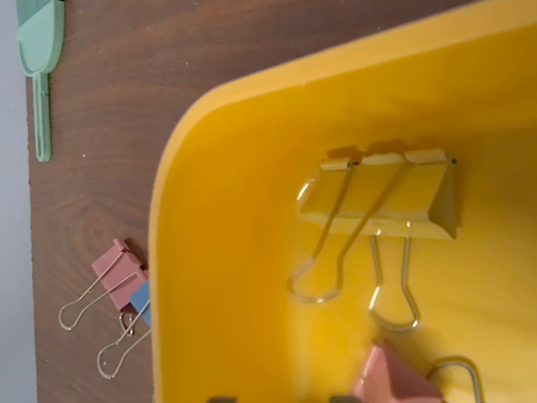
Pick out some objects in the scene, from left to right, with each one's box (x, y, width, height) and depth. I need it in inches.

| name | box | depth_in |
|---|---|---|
| pink binder clip | [58, 239, 90, 92] | 11.8 |
| yellow binder clip | [287, 148, 170, 184] | 5.3 |

